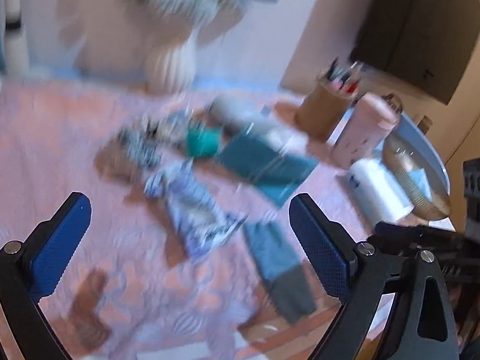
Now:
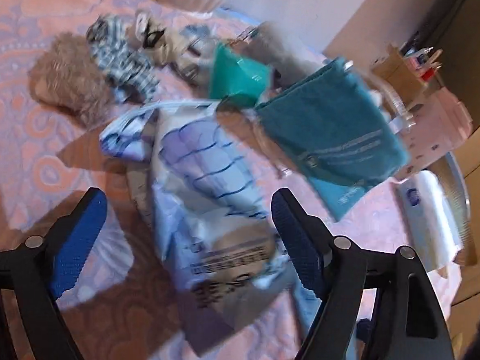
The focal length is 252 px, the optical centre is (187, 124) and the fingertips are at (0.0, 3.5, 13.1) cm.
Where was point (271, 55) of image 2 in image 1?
[221, 121]
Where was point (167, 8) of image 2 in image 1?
[156, 101]
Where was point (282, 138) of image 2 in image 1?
[235, 168]
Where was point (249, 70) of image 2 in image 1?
[206, 138]
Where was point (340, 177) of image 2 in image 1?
[278, 181]
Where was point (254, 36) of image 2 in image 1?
[210, 111]
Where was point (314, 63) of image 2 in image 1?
[249, 118]
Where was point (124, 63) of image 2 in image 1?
[142, 154]
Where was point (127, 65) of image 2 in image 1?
[144, 155]
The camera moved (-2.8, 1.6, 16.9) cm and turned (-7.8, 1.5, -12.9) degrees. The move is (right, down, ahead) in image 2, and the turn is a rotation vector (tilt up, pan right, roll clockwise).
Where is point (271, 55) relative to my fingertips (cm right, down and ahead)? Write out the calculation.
In image 1: (221, 121)
Lens distortion: too large to triangulate
Estimated depth ≈ 22.3 cm
Right of the camera ≈ 7.9 cm
Down from the camera ≈ -6.5 cm
From the fingertips = (right, down, depth) - fingertips = (7.9, -6.5, 22.3) - (0.0, 3.5, 13.1) = (7.9, -10.0, 9.2) cm
Would closing now pinch that exact spot? no
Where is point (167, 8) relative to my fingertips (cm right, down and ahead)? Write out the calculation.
In image 1: (156, 101)
Lens distortion: too large to triangulate
Estimated depth ≈ 26.8 cm
Right of the camera ≈ -2.3 cm
Down from the camera ≈ -13.3 cm
From the fingertips = (right, down, depth) - fingertips = (-2.3, -13.3, 26.8) - (0.0, 3.5, 13.1) = (-2.3, -16.8, 13.7) cm
Would closing now pinch that exact spot? no
